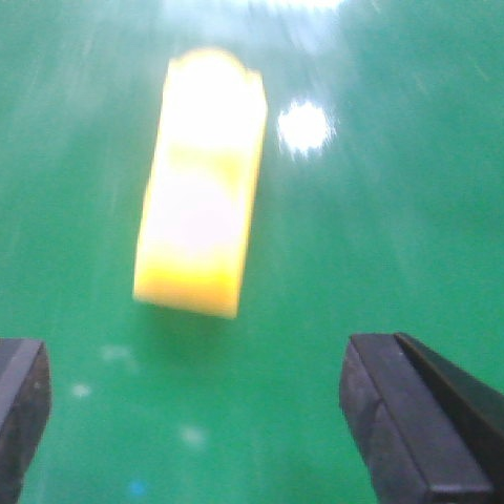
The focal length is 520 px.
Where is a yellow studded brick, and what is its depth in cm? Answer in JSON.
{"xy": [200, 189], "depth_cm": 17.2}
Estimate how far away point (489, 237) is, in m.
0.198
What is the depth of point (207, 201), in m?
0.173
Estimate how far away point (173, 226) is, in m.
0.168
